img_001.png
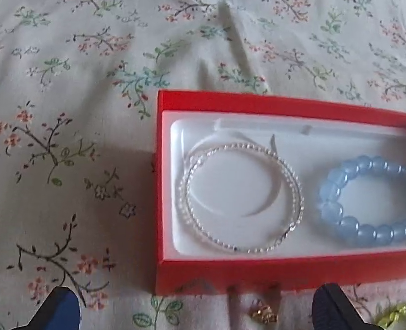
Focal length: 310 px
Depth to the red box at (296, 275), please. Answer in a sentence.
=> It's 163 mm away.
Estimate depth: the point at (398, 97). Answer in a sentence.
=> I'd estimate 307 mm.
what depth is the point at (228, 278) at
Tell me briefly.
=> Maybe 158 mm.
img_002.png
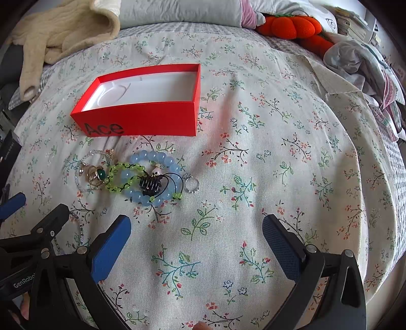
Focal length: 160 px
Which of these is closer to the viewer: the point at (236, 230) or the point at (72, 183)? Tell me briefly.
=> Closer: the point at (236, 230)
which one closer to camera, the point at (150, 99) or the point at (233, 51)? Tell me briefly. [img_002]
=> The point at (150, 99), by the look of it.
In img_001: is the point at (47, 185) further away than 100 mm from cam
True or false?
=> True
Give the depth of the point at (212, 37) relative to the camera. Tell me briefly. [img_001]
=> Close to 314 mm.
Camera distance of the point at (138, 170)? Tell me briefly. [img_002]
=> 169 mm.
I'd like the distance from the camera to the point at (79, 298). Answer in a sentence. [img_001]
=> The camera is 169 mm from the point at (79, 298).
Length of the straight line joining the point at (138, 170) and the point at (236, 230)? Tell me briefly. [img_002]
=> About 126 mm.
